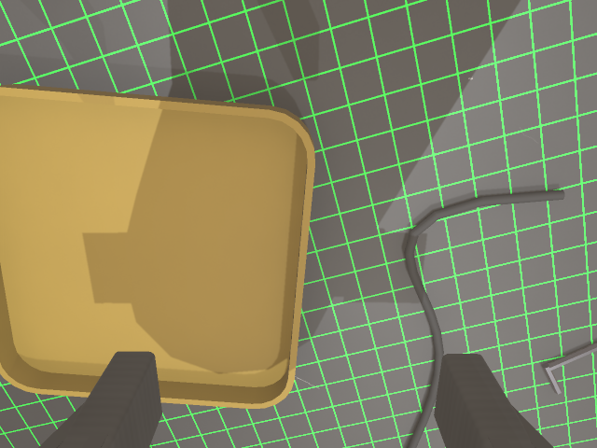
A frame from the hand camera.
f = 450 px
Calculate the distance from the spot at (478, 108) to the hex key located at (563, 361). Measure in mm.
130 mm
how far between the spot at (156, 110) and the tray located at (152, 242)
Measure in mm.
56 mm
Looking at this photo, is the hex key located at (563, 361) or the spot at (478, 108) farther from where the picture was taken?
the hex key located at (563, 361)
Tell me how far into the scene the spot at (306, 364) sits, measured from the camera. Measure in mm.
219 mm
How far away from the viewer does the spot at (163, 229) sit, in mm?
191 mm
